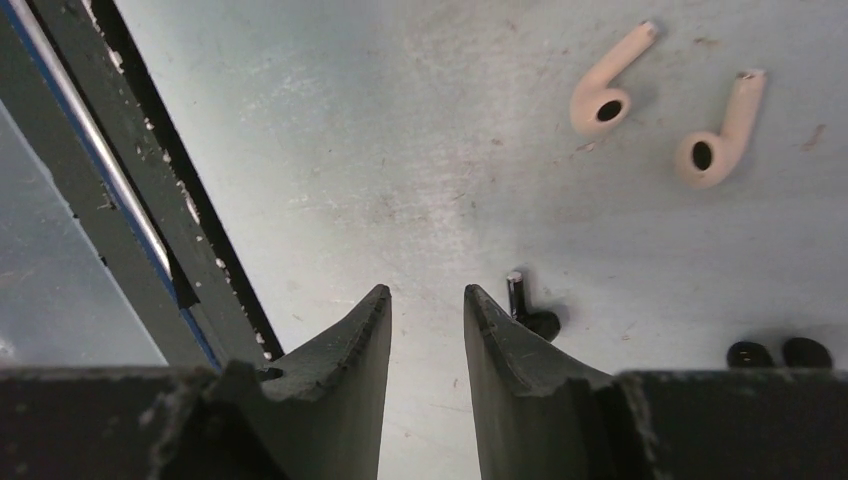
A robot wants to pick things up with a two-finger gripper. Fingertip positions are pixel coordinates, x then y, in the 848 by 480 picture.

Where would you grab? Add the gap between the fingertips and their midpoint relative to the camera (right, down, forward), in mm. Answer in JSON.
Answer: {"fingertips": [[700, 51], [711, 203]], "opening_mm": 42, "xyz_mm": [76, -29, 116]}

